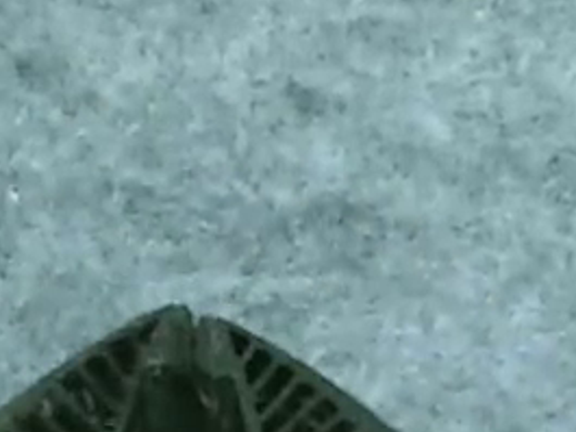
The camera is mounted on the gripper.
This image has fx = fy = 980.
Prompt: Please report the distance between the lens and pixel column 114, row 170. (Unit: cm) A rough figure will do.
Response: 14

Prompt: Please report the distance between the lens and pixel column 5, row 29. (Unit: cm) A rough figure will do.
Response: 14

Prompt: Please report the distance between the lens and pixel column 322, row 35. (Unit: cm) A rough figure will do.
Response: 14

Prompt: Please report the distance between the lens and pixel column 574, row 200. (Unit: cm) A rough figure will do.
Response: 14

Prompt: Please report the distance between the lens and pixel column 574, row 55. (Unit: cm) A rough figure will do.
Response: 14

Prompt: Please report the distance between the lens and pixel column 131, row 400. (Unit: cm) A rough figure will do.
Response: 11

